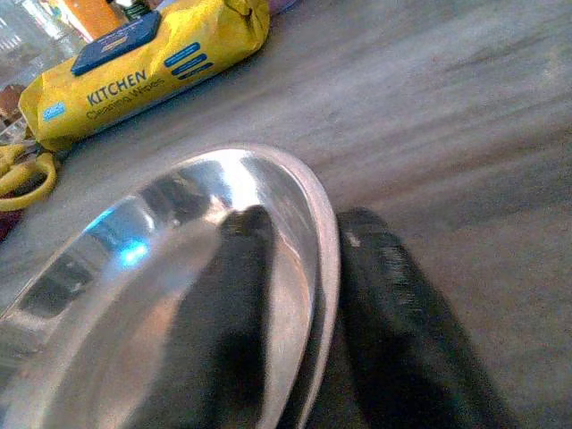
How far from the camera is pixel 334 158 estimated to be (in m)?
0.148

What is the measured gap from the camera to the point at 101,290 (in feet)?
0.570

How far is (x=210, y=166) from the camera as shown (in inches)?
6.24

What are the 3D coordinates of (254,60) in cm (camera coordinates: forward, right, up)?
(28.7, -2.5, 12.0)

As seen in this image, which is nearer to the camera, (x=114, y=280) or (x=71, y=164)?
(x=114, y=280)

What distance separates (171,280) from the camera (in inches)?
6.46

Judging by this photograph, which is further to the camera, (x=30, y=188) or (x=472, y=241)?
(x=30, y=188)

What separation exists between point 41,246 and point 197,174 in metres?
0.139

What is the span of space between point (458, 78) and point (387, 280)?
0.390 feet

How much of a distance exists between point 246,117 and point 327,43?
8.2 centimetres

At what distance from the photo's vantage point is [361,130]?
0.155 m

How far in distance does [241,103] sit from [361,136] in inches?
4.45

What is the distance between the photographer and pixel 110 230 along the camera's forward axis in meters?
0.180

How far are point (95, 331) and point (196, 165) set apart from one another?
87 millimetres

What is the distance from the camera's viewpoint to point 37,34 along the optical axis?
1.882 ft

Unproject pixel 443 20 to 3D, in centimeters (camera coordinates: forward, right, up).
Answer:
(19.2, 8.4, 10.2)

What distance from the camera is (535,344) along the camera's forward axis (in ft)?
0.238

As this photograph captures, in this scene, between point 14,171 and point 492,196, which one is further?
point 14,171

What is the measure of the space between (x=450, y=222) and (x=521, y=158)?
3.1 cm

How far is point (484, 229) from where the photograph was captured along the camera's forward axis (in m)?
0.096

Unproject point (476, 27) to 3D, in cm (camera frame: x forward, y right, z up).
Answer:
(17.2, 9.1, 8.8)

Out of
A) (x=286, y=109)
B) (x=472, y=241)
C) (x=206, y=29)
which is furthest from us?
(x=206, y=29)

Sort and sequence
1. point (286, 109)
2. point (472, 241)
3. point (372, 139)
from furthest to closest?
point (286, 109)
point (372, 139)
point (472, 241)
